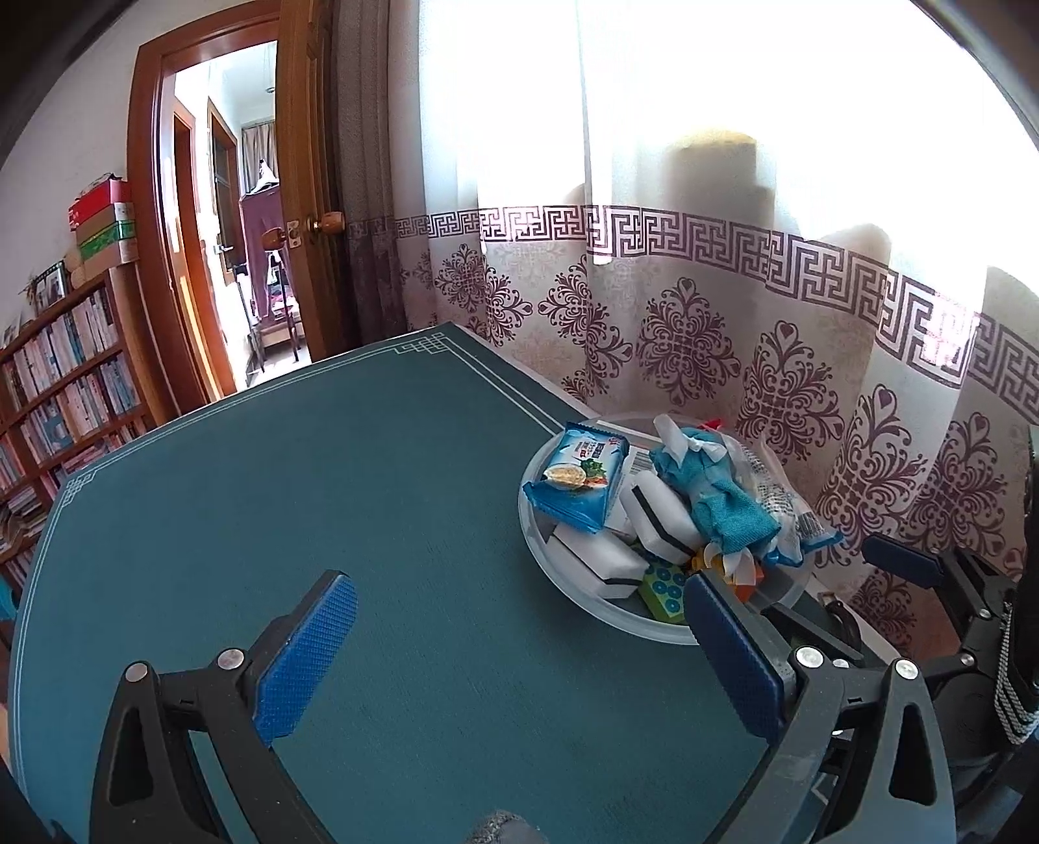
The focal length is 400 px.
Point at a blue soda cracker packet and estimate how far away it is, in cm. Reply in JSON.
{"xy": [575, 491], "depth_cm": 24.6}
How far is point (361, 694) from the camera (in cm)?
19.4
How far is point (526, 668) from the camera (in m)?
0.212
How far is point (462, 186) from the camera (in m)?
0.622
